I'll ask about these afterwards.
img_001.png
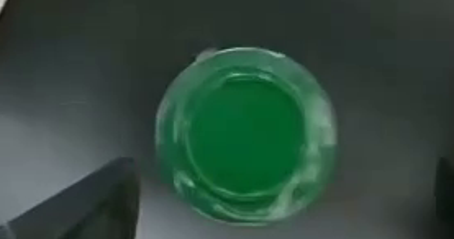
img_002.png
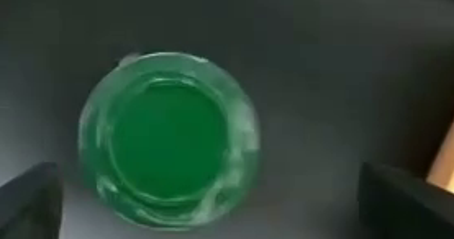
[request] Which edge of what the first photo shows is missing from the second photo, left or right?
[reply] left
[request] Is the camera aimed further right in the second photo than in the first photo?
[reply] yes
